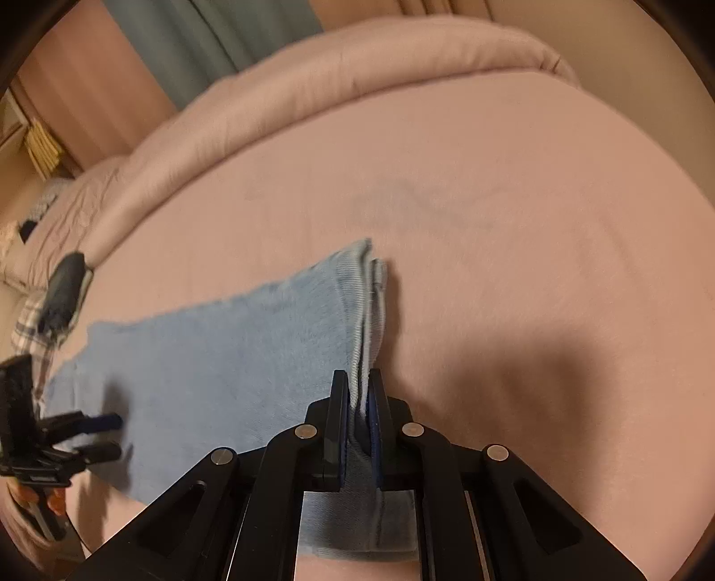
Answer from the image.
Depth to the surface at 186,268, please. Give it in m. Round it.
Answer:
0.27 m
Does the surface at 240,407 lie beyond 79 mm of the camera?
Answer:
Yes
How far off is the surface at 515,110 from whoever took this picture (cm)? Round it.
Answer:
20 cm
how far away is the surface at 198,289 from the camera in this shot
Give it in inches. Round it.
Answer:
9 in
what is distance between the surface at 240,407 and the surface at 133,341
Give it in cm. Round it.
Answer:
21 cm
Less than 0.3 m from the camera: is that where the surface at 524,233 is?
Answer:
Yes
